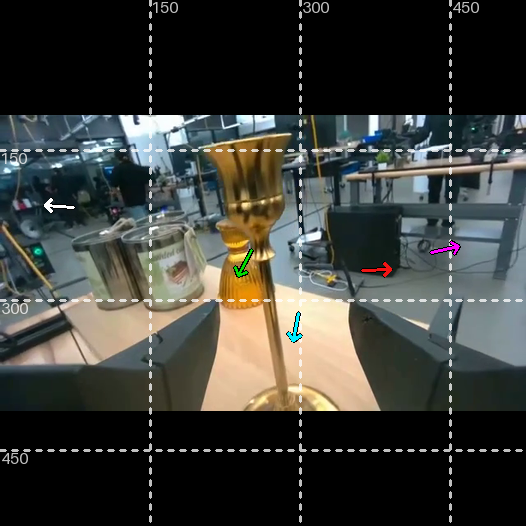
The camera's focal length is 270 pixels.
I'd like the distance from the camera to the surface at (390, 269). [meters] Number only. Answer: 2.27
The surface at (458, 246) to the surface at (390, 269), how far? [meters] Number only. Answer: 0.92
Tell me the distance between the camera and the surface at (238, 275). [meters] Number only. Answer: 0.30
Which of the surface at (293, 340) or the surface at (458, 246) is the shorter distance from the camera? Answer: surface at (293, 340)
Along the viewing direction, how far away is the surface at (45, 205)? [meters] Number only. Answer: 5.16
